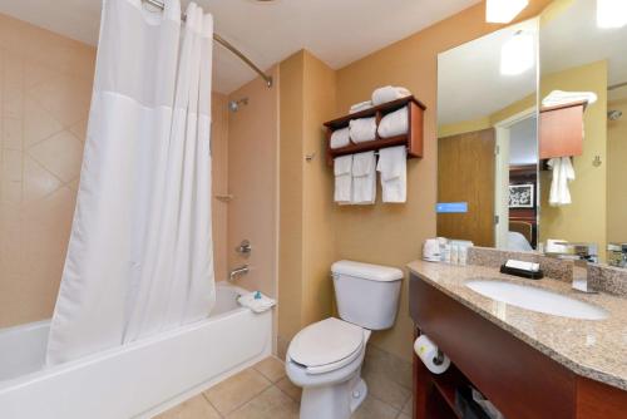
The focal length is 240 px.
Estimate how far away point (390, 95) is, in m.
1.344
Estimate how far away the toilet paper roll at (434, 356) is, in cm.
97.6
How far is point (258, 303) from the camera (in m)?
1.717
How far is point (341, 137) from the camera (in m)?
1.577
